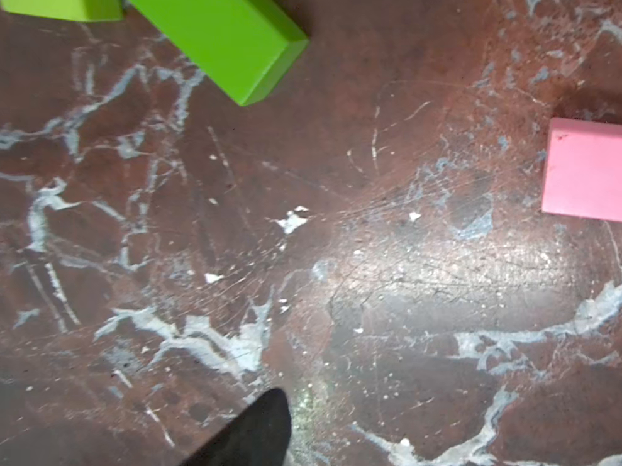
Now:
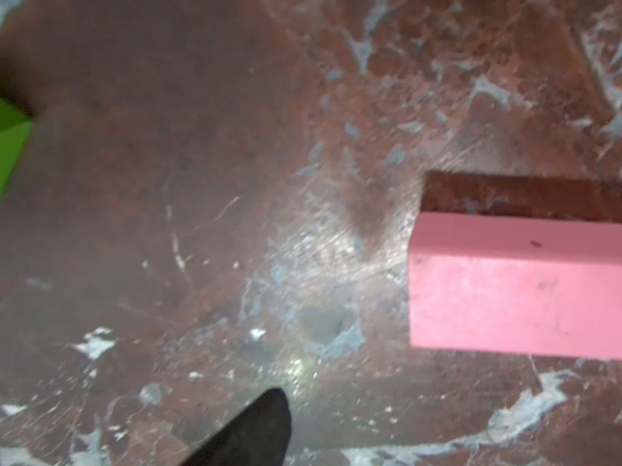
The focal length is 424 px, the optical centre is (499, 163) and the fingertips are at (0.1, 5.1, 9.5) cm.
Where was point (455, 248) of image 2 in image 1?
[584, 129]
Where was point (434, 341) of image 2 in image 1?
[560, 206]
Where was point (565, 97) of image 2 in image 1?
out of view
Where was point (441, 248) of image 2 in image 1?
[575, 128]
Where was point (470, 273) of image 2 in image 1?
[592, 149]
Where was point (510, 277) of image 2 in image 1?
[620, 153]
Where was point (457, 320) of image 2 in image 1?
[579, 188]
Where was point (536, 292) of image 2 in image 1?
out of view
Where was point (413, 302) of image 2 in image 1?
[551, 173]
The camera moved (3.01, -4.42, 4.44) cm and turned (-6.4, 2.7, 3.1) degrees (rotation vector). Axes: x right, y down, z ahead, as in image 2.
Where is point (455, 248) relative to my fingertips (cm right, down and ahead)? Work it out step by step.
Match in image 1: (584, 129)
Lens distortion: small
Corrected for the turn = (584, 129) rotated by (6.4, -2.7, -3.1) degrees = (561, 77)
Disparity in y = 77 − 248 = -171 px
Pixels from centre = 77 − 163 = -86 px
Depth = (focal length × move down − pixels from centre × move ahead) / disparity = (424 × (-4.42) − (-86) × 4.44) / (-171) = (-1874.08 − (-381.84)) / (-171) = -1492.24 / (-171) = 8.7 cm
Right of the camera = (x − centre x) × depth / focal length = (455 − 499) × 8.7 / 424 = -0.9 cm
Down from the camera = (y − centre y) × depth / focal length = (248 − 163) × 8.7 / 424 = 1.7 cm
From the fingertips = (right, down, depth) − fingertips = (-0.9, 1.7, 8.7) − (0.1, 5.1, 9.5) = (-1.0, -3.4, -0.8) cm
Between the fingers? no
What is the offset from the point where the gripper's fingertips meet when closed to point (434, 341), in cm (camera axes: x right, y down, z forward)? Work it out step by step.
Match in image 1: (560, 206)
Lens distortion: small
Corrected for the turn = (560, 206) rotated by (6.4, -2.7, -3.1) degrees = (540, 156)
Disparity in y = 156 − 341 = -185 px
Pixels from centre = 156 − 163 = -7 px
Depth = (focal length × move down − pixels from centre × move ahead) / disparity = (424 × (-4.42) − (-7) × 4.44) / (-185) = (-1874.08 − (-31.08)) / (-185) = -1843 / (-185) = 10.0 cm
Right of the camera ≈ -1.5 cm
Down from the camera ≈ 3.9 cm
From the fingertips = (right, down, depth) − fingertips = (-1.5, 3.9, 10.0) − (0.1, 5.1, 9.5) = (-1.6, -1.2, 0.5) cm
Between the fingers? maybe
